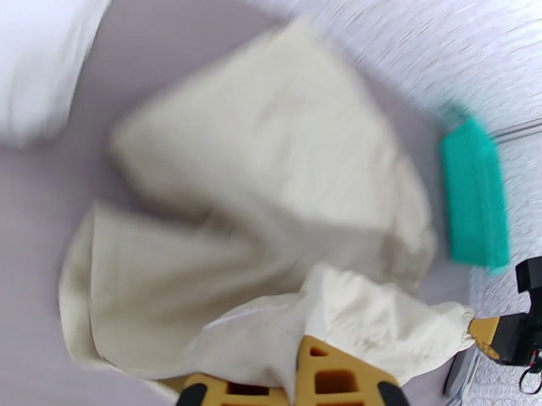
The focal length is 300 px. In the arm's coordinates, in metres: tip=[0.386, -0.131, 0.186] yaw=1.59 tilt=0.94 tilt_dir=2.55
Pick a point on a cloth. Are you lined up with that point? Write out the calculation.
Cloth: at (144, 282)
Going straight down, the gripper lands at: (153, 307)
Offset right in the picture ≈ -0.009 m
Offset up in the picture ≈ 0.020 m
Picture right, in the arm's axes = (cos(yaw), sin(yaw)) = (cos(1.59), sin(1.59)) = (-0.019, 1.000)
Picture up, in the arm's axes = (-sin(yaw), cos(yaw)) = (-1.000, -0.019)
Move = offset right · picture right + offset up · picture up = -0.009 · (-0.019, 1.000) + 0.020 · (-1.000, -0.019) = (-0.020, -0.009) m
Target = tip + move = (0.386, -0.131) + (-0.020, -0.009) = (0.366, -0.140) m
Distance to move = √((-0.020)² + (-0.009)²) = 0.022 m
Lined up (within 0.02 m)? 0.022 ≥ 0.02, so no
